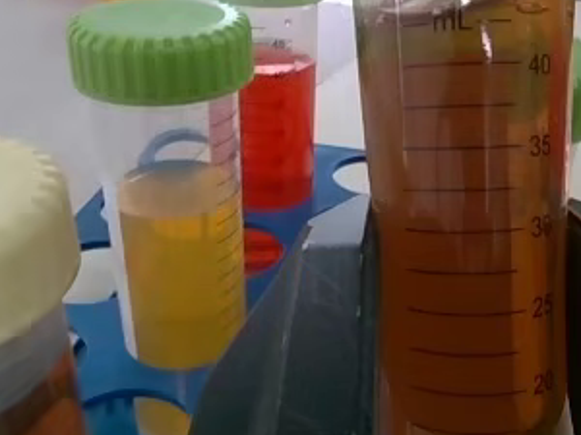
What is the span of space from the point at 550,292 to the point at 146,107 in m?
0.089

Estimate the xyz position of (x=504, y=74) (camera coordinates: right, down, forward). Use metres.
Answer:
(0.022, -0.015, 0.076)

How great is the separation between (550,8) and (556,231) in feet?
0.081

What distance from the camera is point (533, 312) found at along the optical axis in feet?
0.273

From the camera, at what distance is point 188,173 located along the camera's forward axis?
0.159 metres

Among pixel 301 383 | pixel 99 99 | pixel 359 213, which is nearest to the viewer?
pixel 301 383

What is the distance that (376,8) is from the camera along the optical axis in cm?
8.2

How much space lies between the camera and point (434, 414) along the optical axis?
8.9cm

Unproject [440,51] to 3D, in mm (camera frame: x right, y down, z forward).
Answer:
(15, -17, 77)

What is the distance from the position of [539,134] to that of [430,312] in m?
0.023

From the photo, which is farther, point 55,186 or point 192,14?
point 192,14

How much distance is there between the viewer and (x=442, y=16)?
76mm

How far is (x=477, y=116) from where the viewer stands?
0.253 feet

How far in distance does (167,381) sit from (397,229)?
11.0 centimetres

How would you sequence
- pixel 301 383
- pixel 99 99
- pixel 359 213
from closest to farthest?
pixel 301 383 → pixel 359 213 → pixel 99 99

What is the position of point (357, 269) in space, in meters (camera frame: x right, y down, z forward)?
(0.007, 0.005, 0.079)

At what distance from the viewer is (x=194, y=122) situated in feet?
0.498

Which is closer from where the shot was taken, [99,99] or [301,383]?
[301,383]

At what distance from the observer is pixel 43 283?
0.100 metres

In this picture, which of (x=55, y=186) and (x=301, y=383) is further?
(x=55, y=186)

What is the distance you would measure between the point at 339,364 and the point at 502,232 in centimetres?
2.5

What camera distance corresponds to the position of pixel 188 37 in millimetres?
146
